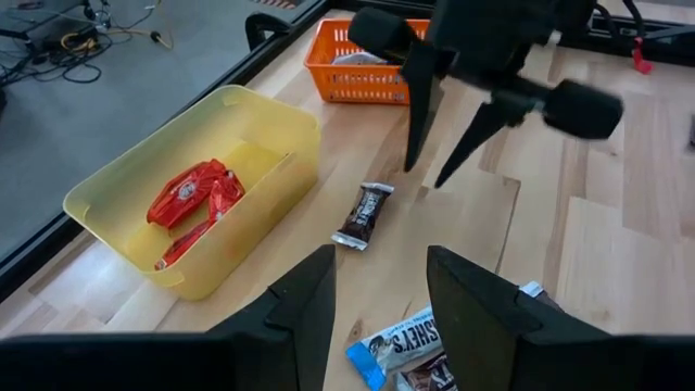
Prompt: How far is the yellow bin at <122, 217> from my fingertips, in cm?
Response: 29.6 centimetres

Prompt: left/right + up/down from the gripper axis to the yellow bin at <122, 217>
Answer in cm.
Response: 21.6 centimetres left, 6.7 centimetres down

